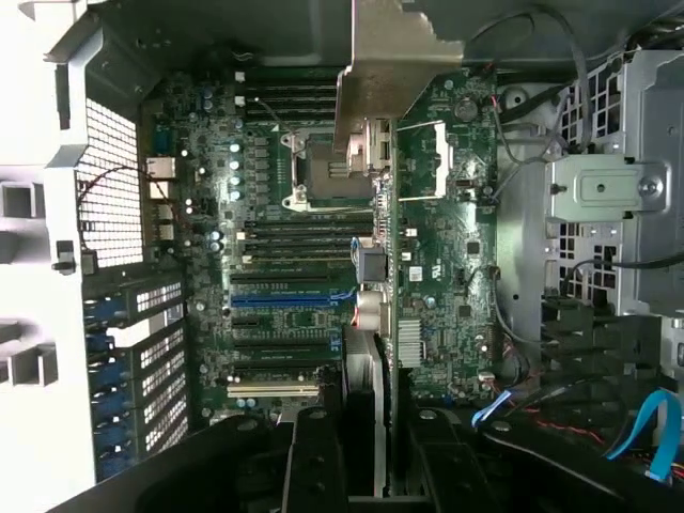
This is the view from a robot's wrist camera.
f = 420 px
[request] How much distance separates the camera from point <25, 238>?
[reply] Around 39.4 cm
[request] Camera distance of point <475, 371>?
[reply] Around 39.4 cm
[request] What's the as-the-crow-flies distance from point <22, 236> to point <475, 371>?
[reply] Around 44.5 cm
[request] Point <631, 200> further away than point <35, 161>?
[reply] Nope
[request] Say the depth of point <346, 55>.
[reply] Around 35.2 cm
